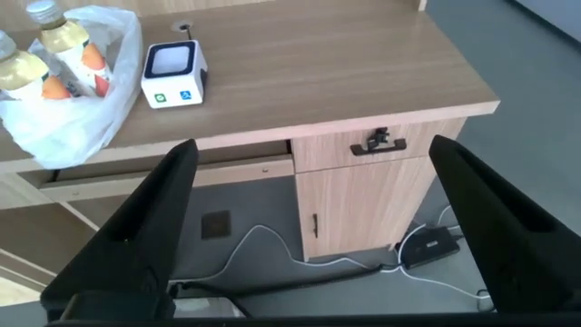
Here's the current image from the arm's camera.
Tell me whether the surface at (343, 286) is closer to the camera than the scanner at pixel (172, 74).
no
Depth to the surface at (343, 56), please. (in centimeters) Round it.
61 centimeters
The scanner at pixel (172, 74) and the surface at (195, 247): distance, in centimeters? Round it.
79 centimeters
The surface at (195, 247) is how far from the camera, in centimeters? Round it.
112 centimeters
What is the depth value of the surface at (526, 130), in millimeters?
1479 millimeters
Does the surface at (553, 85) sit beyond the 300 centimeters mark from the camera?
no
